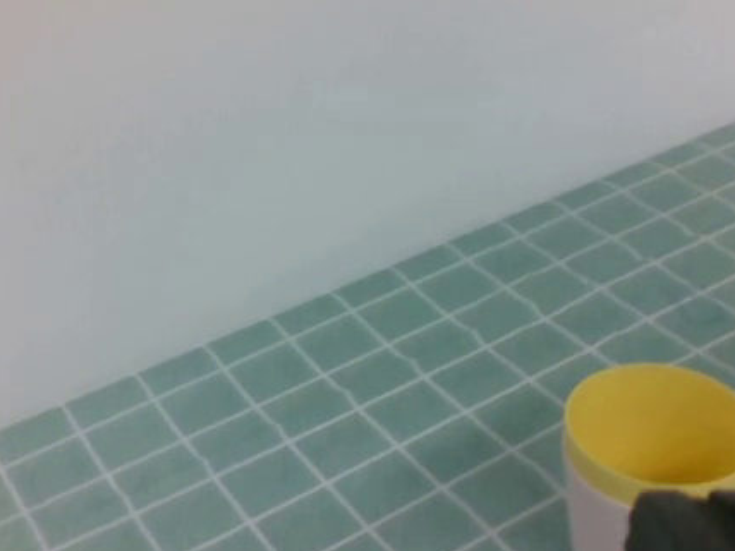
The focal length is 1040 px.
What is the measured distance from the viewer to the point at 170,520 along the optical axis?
0.545m

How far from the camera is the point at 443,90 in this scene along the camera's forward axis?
0.674 metres

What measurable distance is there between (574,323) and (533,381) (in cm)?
6.2

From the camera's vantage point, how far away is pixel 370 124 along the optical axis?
2.148 ft

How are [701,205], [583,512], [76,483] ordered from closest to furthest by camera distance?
[583,512] → [76,483] → [701,205]

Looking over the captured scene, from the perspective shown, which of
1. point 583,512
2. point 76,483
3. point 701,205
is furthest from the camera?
point 701,205

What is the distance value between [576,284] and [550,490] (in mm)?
184

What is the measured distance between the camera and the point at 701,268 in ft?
2.248

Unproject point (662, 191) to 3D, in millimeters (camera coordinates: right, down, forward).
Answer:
(210, -60, 766)

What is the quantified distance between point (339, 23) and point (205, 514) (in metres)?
0.288

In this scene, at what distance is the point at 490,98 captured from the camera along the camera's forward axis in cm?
69.9

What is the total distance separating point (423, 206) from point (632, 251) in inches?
5.57

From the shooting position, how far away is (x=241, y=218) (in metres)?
0.635

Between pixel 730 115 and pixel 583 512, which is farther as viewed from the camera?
pixel 730 115

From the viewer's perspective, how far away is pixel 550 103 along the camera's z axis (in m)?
0.730

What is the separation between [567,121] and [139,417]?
36.1 centimetres

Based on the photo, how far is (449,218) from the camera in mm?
729

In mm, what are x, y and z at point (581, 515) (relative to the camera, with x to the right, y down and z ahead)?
(91, 102, 447)

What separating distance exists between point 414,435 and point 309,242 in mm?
157

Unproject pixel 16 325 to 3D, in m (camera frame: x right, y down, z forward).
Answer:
(-0.201, 0.028, 0.586)

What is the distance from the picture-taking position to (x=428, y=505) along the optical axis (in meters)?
0.539

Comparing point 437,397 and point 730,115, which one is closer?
point 437,397
